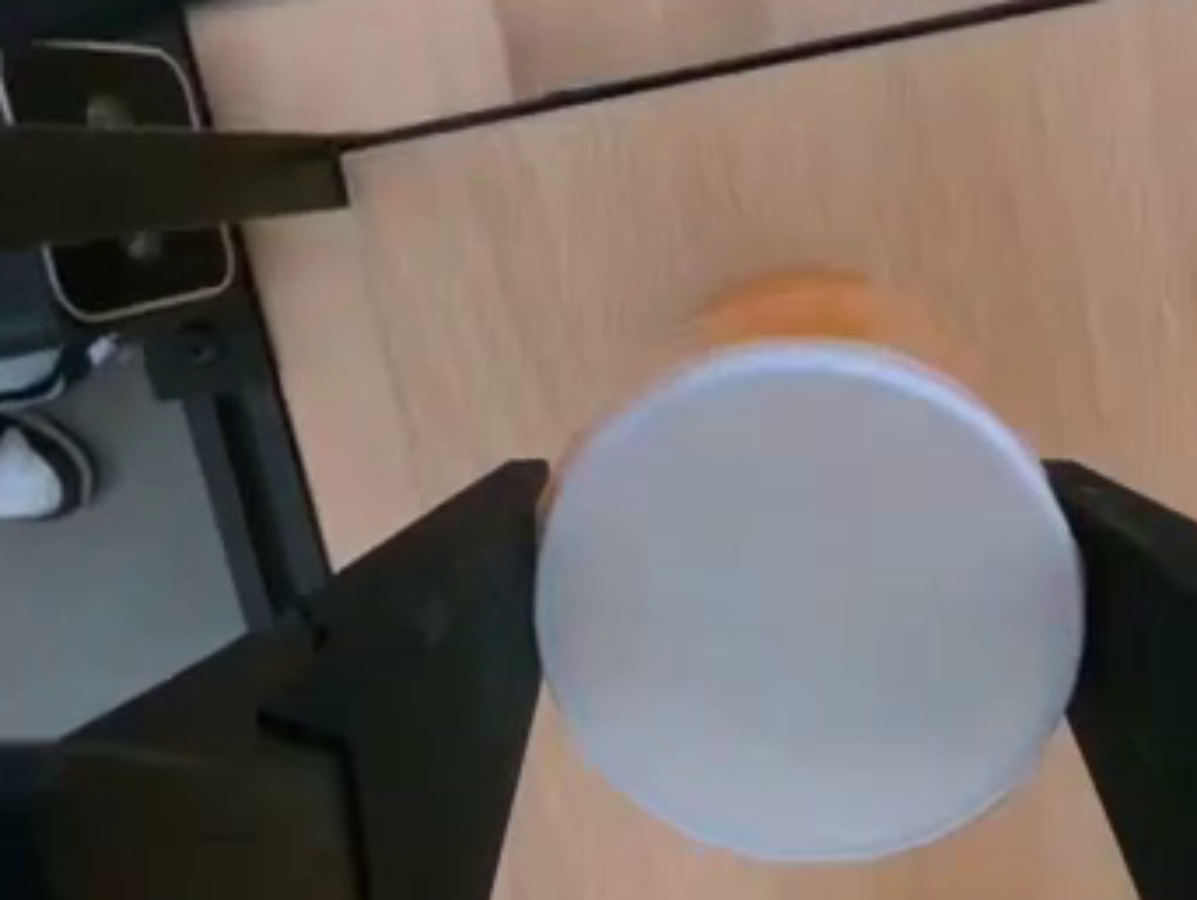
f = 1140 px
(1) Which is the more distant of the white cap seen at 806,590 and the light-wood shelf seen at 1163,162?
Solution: The light-wood shelf.
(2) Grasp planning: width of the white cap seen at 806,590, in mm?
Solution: Approx. 44 mm.
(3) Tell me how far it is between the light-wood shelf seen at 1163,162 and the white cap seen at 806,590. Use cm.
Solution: Approx. 8.5 cm.
